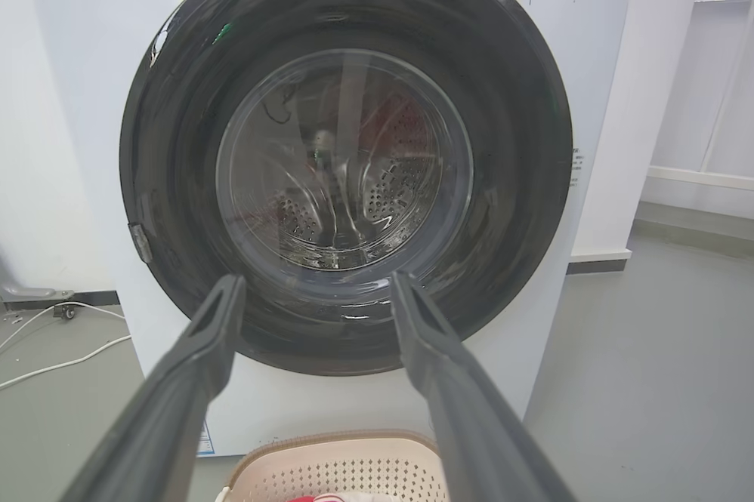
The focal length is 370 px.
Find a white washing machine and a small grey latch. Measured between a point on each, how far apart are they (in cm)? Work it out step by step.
White washing machine: at (332, 144), depth ≈ 44.6 cm
Small grey latch: at (141, 242), depth ≈ 41.4 cm
Offset across the image ≈ 24.6 cm
Depth offset = 44.6 - 41.4 = 3.2 cm
Distance = √(offset across the image² + depth offset²) = √(24.6² + 3.2²) = 24.8 cm
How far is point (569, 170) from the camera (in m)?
0.390
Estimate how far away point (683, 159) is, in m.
1.436
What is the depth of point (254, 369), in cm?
54.3
